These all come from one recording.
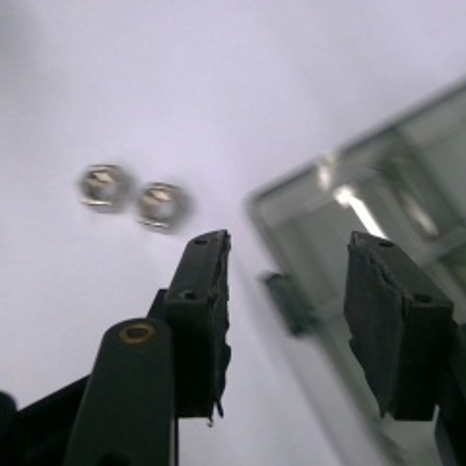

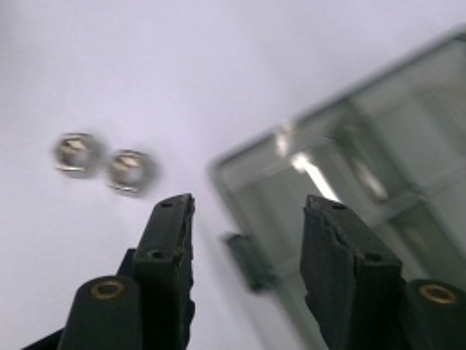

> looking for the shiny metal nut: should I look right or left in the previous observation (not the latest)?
Left.
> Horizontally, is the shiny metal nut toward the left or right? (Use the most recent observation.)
Left.
